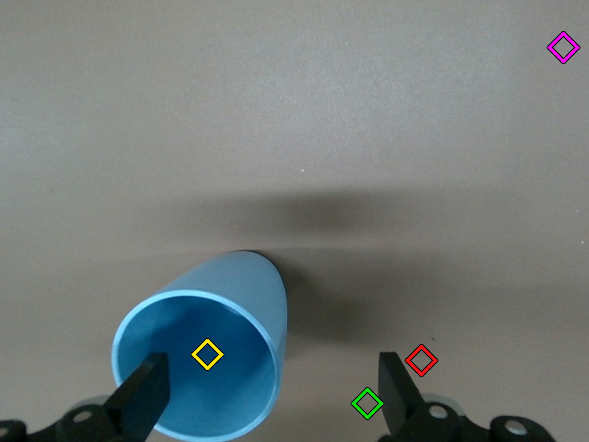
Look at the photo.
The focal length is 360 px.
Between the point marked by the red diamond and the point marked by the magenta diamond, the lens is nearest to the point marked by the magenta diamond.
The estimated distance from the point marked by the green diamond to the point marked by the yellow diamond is 13.8 centimeters.
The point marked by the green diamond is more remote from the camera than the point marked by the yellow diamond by 5.0 centimeters.
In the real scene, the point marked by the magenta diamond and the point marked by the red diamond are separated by 22.6 centimeters, point to point.
